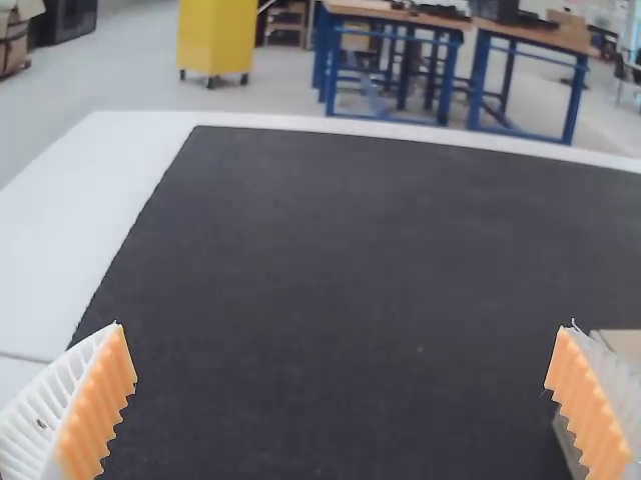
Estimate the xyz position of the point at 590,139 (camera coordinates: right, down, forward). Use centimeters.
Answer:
(215.7, -97.5, 434.7)

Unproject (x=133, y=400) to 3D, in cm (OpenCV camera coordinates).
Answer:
(-15.0, 10.6, 35.2)

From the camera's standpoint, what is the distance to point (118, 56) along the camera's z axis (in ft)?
18.827

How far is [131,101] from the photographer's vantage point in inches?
157.45

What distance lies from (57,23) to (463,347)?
24.378 feet

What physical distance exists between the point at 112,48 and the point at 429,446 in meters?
7.254

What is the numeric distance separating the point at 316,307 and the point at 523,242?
305 mm

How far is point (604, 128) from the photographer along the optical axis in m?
4.930

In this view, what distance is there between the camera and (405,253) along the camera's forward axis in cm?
59.4

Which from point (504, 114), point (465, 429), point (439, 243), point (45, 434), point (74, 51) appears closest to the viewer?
point (45, 434)

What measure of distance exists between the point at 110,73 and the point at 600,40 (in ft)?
22.796

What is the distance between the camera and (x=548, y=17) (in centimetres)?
309.0

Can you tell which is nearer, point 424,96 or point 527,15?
point 527,15

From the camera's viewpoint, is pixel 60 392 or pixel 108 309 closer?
pixel 60 392

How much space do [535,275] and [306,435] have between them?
0.346 metres

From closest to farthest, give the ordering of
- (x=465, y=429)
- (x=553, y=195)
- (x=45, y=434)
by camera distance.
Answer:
(x=45, y=434)
(x=465, y=429)
(x=553, y=195)

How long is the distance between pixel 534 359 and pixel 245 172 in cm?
48.2

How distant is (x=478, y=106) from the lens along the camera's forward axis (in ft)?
10.945

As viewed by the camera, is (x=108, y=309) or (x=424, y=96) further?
(x=424, y=96)

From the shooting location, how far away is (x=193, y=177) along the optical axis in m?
0.724

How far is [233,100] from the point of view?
4.199 metres

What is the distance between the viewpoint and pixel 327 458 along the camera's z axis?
0.333m

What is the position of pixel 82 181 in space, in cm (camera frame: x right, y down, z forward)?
(-37.4, -9.8, 70.0)
